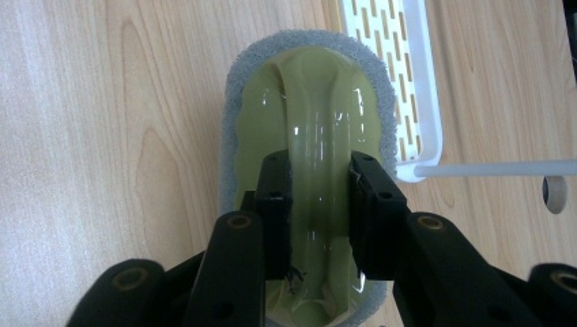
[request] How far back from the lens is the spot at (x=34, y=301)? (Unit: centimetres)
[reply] 13.5 centimetres
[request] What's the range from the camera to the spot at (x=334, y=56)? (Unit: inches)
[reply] 3.9 inches
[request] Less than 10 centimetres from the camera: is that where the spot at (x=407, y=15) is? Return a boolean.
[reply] false
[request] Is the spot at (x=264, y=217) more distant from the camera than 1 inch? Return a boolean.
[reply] true
